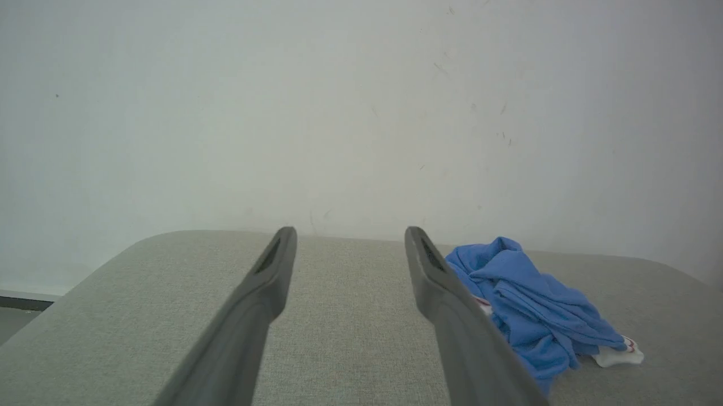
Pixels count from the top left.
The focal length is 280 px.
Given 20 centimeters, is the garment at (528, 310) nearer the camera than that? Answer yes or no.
No
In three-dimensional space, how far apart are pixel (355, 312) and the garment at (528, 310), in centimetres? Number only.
17.9
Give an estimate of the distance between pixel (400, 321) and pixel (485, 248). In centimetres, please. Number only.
13.6
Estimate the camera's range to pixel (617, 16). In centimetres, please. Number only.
51.3
